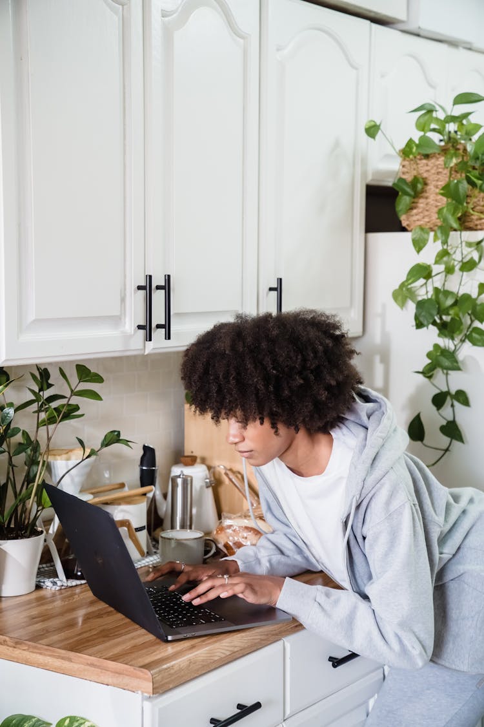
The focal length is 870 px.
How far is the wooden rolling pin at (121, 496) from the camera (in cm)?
213.1
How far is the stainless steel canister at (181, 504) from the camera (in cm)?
226.6
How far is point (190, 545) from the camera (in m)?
2.05
